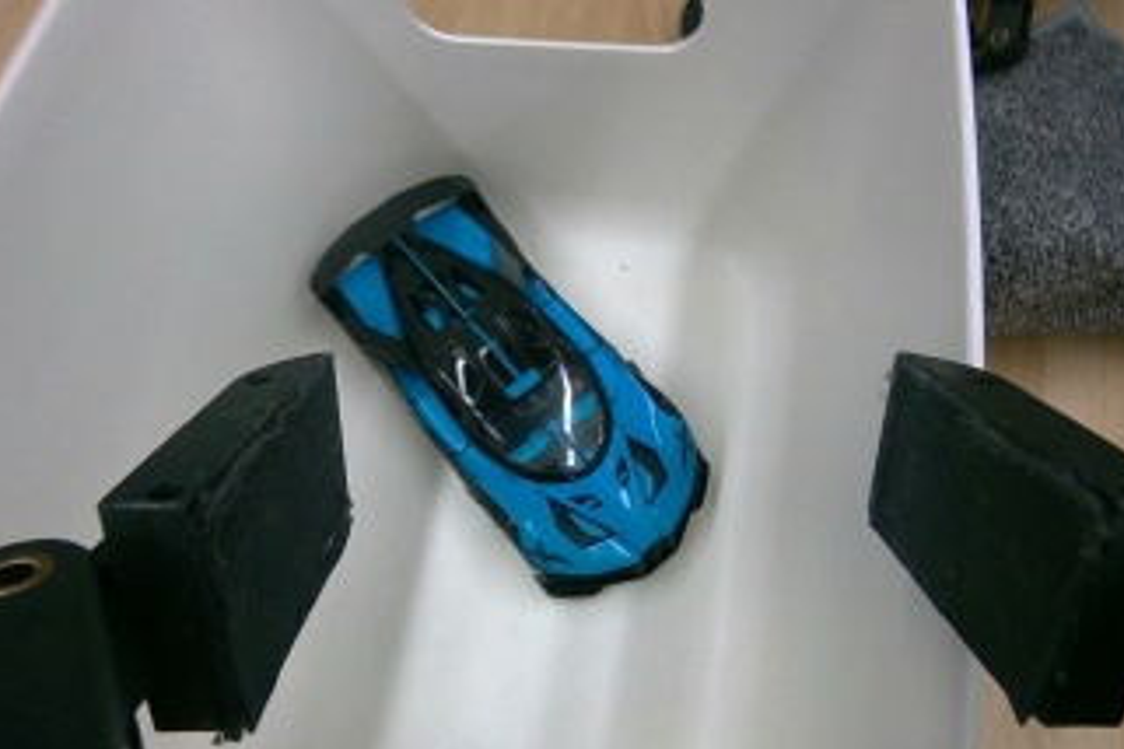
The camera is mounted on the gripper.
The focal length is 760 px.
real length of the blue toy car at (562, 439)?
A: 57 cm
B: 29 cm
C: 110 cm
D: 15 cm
D
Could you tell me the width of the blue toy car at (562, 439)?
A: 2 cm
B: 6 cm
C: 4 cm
B
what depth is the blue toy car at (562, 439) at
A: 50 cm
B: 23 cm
B
